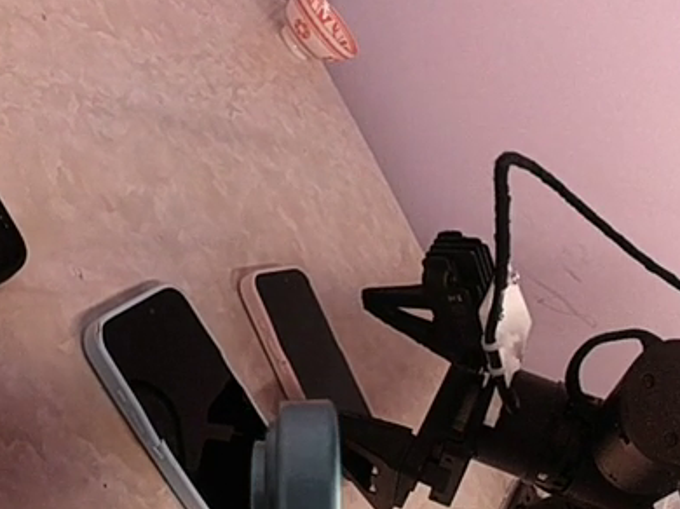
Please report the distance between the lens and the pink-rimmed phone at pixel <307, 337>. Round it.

41cm

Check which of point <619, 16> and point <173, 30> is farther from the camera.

point <619, 16>

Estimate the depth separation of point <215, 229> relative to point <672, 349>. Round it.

14cm

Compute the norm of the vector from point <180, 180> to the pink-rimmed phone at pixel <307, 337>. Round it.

13cm

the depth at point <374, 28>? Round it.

88cm

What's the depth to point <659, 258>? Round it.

73cm

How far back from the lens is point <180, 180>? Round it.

39cm

